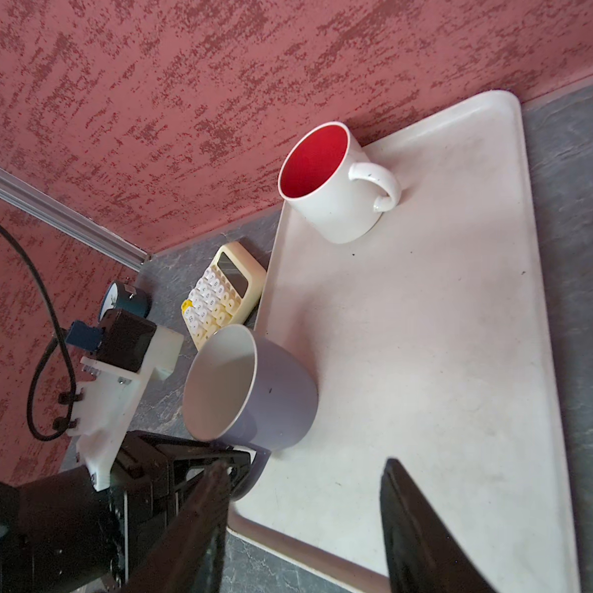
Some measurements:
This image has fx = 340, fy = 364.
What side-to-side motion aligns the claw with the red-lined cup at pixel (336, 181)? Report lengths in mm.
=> 36 mm right.
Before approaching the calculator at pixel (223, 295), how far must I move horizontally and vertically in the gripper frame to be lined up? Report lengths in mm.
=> 93 mm left, 112 mm down.
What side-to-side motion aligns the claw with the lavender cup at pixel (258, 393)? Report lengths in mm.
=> 28 mm left.
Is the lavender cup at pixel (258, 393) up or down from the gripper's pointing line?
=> Down.
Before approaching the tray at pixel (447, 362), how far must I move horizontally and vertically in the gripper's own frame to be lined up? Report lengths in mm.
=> 111 mm right, 68 mm down.
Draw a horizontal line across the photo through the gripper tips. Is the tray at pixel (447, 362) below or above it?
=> Above.
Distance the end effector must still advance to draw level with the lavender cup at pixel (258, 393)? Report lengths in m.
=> 0.127 m.
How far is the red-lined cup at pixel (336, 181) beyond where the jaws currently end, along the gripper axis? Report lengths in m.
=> 0.239 m.
